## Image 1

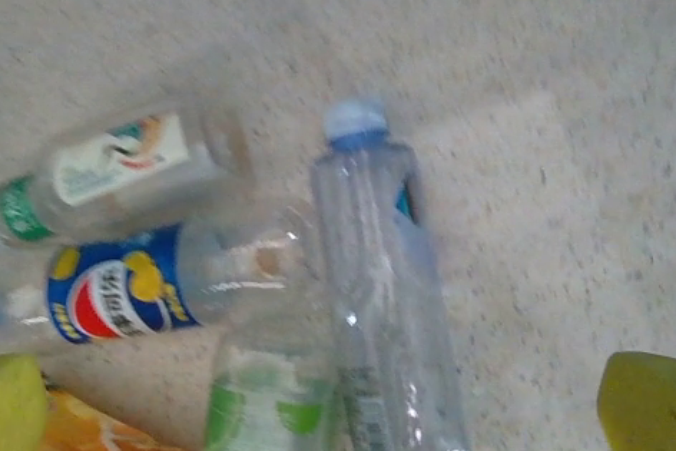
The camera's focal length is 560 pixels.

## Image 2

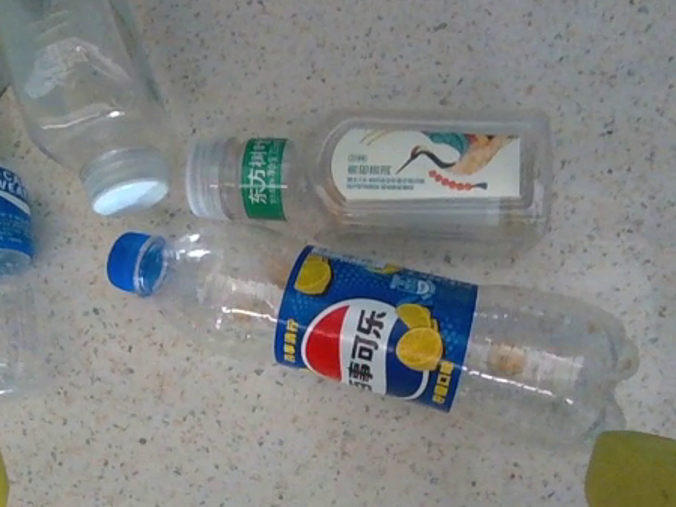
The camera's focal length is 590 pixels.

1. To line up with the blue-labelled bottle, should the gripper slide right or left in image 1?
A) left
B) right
A
